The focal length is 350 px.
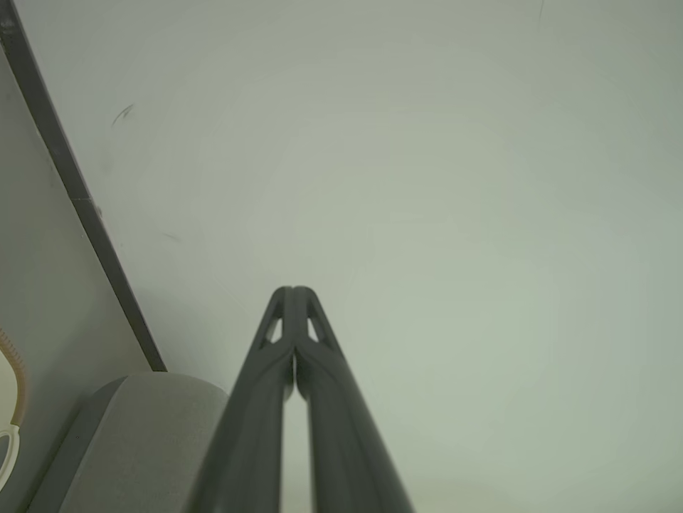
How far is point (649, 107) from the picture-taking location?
445mm

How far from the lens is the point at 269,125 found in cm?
43.4

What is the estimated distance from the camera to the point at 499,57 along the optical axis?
409 millimetres

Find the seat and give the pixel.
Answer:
(149, 435)

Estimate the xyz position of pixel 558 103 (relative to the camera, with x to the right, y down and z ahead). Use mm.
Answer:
(252, -178, 434)

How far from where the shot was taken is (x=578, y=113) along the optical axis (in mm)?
440

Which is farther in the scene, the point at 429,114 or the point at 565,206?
the point at 565,206

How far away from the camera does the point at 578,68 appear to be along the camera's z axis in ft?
1.377

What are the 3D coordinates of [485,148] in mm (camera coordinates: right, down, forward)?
(175, -132, 452)

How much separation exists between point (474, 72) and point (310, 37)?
189 millimetres

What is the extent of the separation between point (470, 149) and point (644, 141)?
21.5 centimetres

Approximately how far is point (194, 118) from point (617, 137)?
524 mm

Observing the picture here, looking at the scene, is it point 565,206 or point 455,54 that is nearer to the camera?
point 455,54

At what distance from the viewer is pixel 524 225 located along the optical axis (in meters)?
0.497

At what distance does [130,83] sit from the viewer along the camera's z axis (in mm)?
411

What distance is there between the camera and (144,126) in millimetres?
435

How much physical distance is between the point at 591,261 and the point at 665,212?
10.8 cm

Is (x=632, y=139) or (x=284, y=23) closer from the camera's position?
(x=284, y=23)
